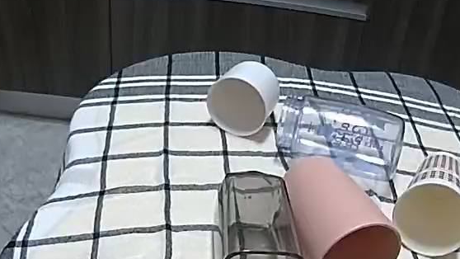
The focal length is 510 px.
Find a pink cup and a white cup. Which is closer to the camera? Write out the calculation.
Pink cup: at (348, 241), depth ≈ 37.6 cm
White cup: at (243, 100), depth ≈ 52.8 cm
Depths: 37.6 < 52.8
Closer to the camera: pink cup
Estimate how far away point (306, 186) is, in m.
0.41
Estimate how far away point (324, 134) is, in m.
0.53
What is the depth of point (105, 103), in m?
0.60
